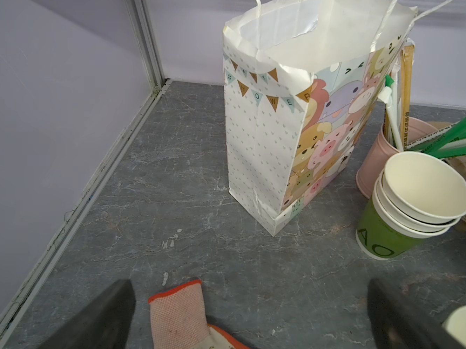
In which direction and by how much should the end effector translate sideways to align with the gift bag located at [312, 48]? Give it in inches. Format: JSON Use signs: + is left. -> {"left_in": -4.2}
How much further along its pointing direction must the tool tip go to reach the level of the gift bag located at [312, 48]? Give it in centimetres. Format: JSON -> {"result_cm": 34.3}
